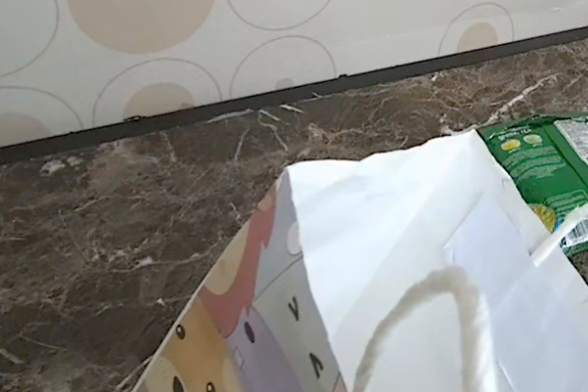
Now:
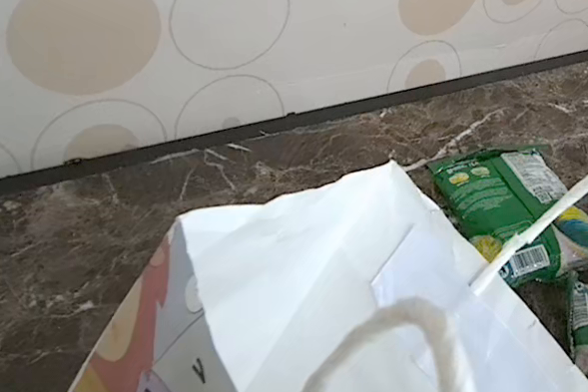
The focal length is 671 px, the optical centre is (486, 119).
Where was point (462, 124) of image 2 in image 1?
[515, 89]
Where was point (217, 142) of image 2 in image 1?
[270, 102]
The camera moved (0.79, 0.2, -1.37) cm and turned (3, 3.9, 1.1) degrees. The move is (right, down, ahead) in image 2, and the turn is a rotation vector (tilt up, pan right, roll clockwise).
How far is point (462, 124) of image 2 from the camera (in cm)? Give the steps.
In image 1: (515, 89)
Lens distortion: small
Corrected for the turn = (515, 89) rotated by (-3, -3.9, -1.1) degrees = (469, 124)
Disparity in x = 469 - 462 = 7 px, too small to triangulate
Depth by eye ≈ 72.1 cm
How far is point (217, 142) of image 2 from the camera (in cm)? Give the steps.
In image 1: (270, 102)
Lens distortion: small
Corrected for the turn = (270, 102) rotated by (-3, -3.9, -1.1) degrees = (218, 142)
Disparity in x = 218 - 217 = 1 px, too small to triangulate
Depth by eye ≈ 60.5 cm
